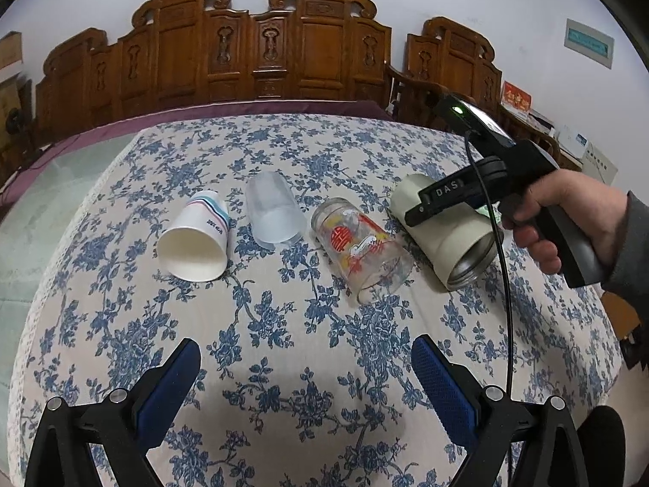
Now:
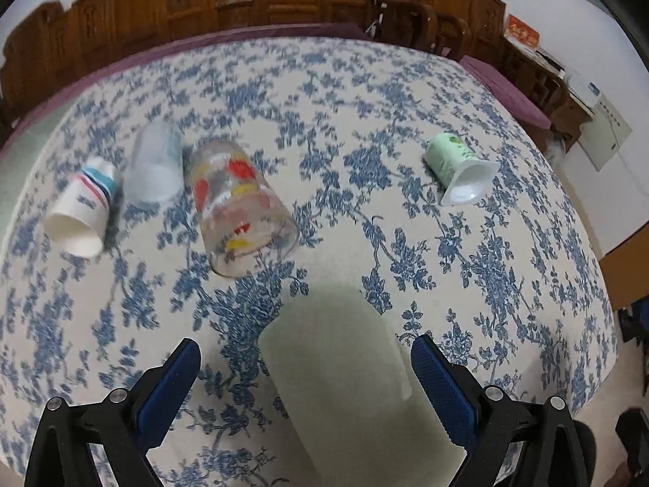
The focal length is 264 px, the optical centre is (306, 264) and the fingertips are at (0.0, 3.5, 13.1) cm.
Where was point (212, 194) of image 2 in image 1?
[358, 237]
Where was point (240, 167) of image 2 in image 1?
[369, 221]
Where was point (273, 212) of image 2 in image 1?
[402, 256]
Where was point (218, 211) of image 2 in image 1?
[370, 249]
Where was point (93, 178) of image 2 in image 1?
[213, 207]
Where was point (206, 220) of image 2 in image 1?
[357, 256]
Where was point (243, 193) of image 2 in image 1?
[384, 239]
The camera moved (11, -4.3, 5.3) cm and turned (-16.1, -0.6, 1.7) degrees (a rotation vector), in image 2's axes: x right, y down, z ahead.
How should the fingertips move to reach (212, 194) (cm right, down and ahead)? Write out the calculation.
Match in image 1: (358, 237)
Lens distortion: small
Corrected for the turn = (358, 237) rotated by (16.1, 0.6, -1.7) degrees = (363, 156)
Disparity in x = 363 - 212 = 151 px
Pixels from centre = 363 - 306 = 57 px
Depth = (focal length · move right - pixels from centre · move ahead) / disparity = (264 · 11 - 57 · 5.3) / 151 = (2904 - 302.1) / 151 = 2601.9 / 151 = 17.2 cm
Right of the camera ≈ -6.6 cm
Down from the camera ≈ -5.0 cm
Offset = (right, down, depth) - fingertips = (-6.6, -5.0, 17.2) - (0.0, 3.5, 13.1) = (-6.6, -8.5, 4.1) cm
Between the fingers? no
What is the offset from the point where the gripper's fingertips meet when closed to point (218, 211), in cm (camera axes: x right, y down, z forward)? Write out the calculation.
Match in image 1: (370, 249)
Lens distortion: small
Corrected for the turn = (370, 249) rotated by (16.1, 0.6, -1.7) degrees = (375, 169)
Disparity in x = 375 - 218 = 157 px
Pixels from centre = 375 - 306 = 69 px
Depth = (focal length · move right - pixels from centre · move ahead) / disparity = (264 · 11 - 69 · 5.3) / 157 = (2904 - 365.7) / 157 = 2538.3 / 157 = 16.2 cm
Right of the camera ≈ -5.7 cm
Down from the camera ≈ -3.4 cm
Offset = (right, down, depth) - fingertips = (-5.7, -3.4, 16.2) - (0.0, 3.5, 13.1) = (-5.7, -6.9, 3.1) cm
Between the fingers? no
